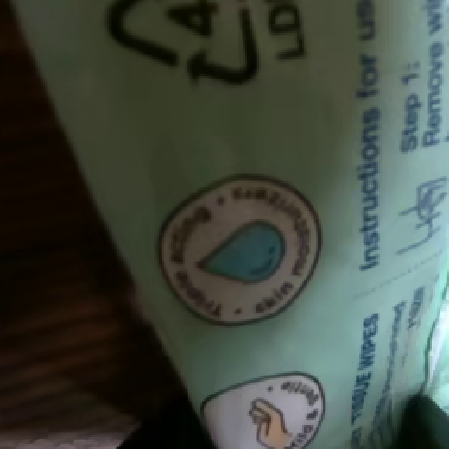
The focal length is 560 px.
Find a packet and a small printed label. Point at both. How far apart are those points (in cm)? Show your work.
Packet: at (353, 109), depth ≈ 6.1 cm
Small printed label: at (240, 232), depth ≈ 6.4 cm
Offset in the image plane ≈ 1.8 cm
Depth offset = 6.4 - 6.1 = 0.3 cm
Distance = sqrt(offset in the image plane^2 + depth offset^2) = sqrt(1.8^2 + 0.3^2) = 1.8 cm
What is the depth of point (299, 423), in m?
0.079
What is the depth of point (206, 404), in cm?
7.5
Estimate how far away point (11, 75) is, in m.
0.064
